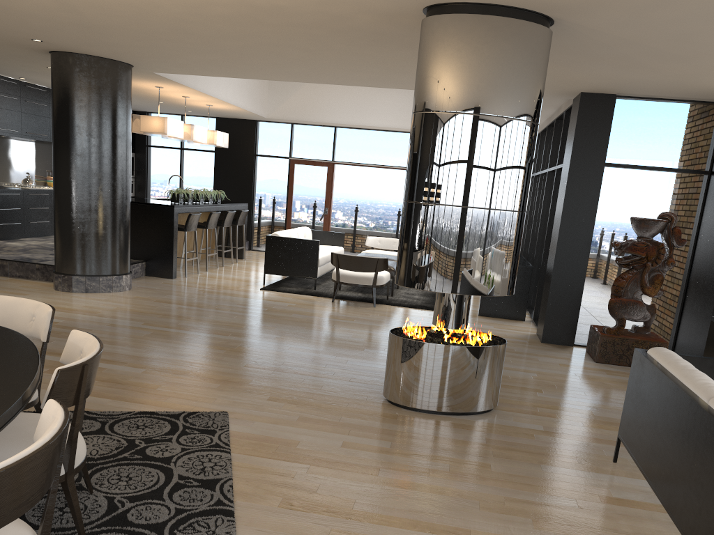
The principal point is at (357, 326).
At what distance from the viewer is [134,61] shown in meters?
7.11

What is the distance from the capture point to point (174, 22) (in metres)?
5.07

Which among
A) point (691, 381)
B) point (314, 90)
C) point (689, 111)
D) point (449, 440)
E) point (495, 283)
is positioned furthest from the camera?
point (314, 90)

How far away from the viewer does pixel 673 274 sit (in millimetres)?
6798

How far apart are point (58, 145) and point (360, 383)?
4810 mm

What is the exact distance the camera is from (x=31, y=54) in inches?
287

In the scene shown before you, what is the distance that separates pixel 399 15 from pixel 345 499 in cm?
327

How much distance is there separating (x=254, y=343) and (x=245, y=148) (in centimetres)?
822

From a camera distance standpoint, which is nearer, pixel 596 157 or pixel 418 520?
pixel 418 520

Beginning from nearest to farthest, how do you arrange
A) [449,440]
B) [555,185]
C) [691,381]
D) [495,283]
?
[691,381], [449,440], [495,283], [555,185]

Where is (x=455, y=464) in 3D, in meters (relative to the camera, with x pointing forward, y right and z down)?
(3.65, 0.58, 0.82)

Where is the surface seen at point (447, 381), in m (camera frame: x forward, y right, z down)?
(4.38, 0.64, 0.39)

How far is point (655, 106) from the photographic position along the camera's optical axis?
6.49 meters

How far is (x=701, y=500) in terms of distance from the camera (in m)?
2.58

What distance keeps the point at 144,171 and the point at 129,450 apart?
11376 mm

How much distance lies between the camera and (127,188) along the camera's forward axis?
7631mm

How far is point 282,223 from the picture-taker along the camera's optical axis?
524 inches

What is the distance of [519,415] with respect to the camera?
4594 mm

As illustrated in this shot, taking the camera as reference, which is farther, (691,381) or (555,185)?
(555,185)

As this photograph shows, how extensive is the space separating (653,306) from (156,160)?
10.8 m

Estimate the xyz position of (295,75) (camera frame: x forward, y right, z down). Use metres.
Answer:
(7.07, -0.71, -2.88)

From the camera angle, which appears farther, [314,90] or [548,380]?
[314,90]

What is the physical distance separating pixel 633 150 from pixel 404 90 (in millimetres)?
6126
